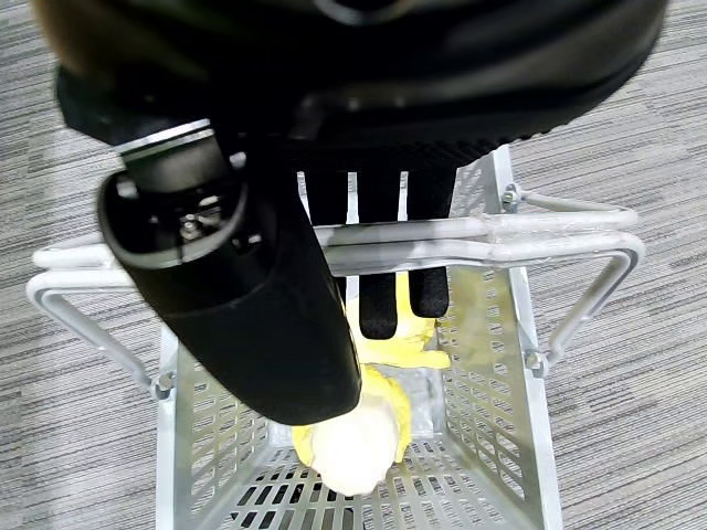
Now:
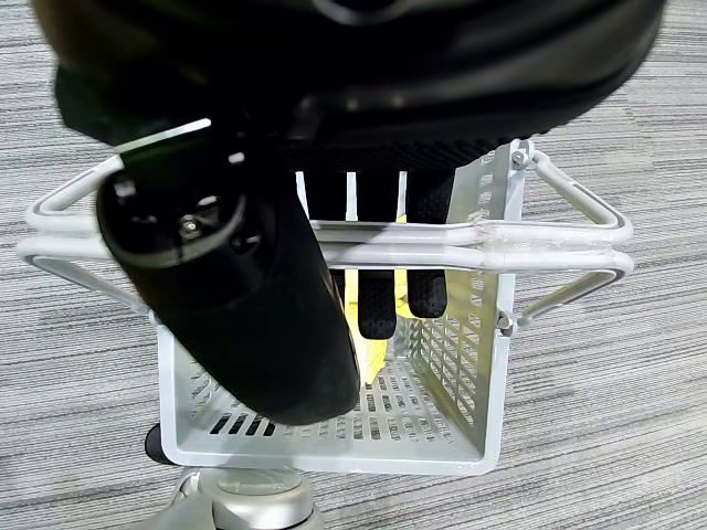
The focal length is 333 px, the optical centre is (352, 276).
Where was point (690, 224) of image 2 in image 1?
out of view
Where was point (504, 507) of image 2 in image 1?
out of view
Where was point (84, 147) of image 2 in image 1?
hidden
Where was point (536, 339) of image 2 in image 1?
[602, 352]
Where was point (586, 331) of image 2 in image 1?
[655, 336]
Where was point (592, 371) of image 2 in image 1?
[671, 378]
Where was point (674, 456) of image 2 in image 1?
out of view
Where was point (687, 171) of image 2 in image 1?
out of view
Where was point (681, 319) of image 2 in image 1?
out of view
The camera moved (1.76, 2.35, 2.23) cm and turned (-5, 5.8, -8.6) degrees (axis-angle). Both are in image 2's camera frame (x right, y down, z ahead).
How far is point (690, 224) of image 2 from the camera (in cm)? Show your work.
Match in image 1: out of view, so can't triangulate
Depth by eye ≈ 75.4 cm
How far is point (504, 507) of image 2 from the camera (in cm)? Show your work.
Match in image 1: out of view, so can't triangulate
Depth by eye ≈ 57.3 cm
